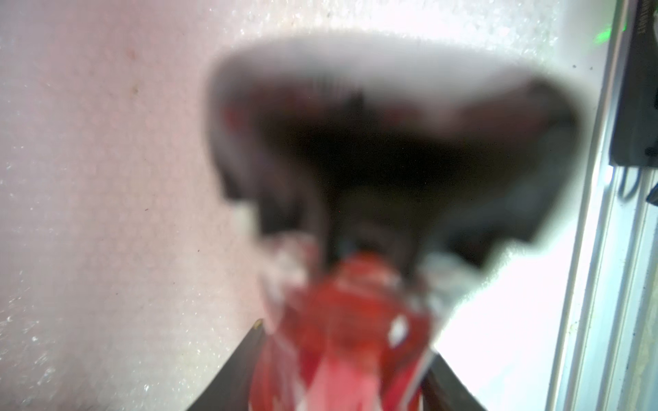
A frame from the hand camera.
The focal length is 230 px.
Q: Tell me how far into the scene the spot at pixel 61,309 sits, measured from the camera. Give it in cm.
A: 15.1 cm
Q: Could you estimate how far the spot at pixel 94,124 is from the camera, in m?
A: 0.141 m
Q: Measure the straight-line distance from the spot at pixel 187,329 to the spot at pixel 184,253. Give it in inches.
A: 2.0 in
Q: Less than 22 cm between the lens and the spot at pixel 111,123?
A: Yes
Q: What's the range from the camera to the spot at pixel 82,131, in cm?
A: 14.1 cm
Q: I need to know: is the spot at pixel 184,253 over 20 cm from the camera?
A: No
